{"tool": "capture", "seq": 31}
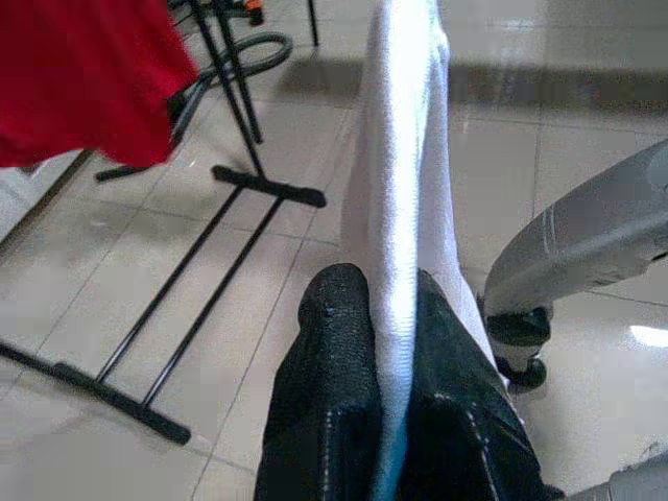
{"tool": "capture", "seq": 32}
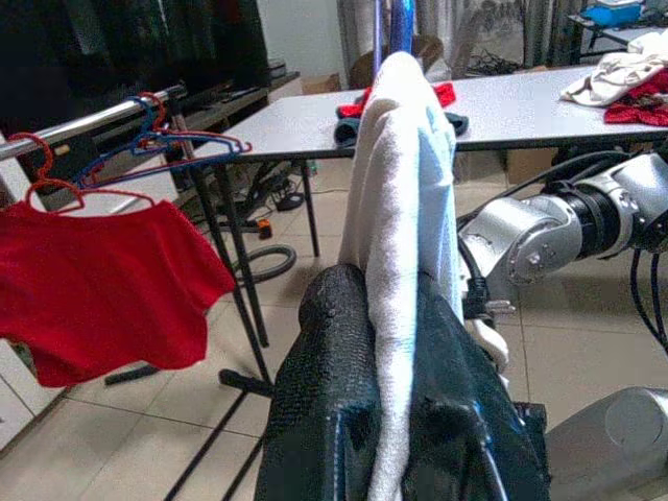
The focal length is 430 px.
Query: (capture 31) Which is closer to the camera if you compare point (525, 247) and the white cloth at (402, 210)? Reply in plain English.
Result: I'd say the white cloth at (402, 210).
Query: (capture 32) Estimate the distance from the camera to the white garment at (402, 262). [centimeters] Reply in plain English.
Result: The camera is 6.8 cm from the white garment at (402, 262).
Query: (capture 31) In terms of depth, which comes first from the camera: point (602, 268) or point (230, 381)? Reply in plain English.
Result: Closer: point (602, 268)
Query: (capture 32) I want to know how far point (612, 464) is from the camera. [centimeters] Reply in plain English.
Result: Somewhere near 34.8 cm.
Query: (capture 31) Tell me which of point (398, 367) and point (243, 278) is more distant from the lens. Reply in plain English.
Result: Point (243, 278) is deeper.
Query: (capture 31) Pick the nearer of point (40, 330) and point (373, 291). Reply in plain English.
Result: Pretty sure it's point (373, 291).
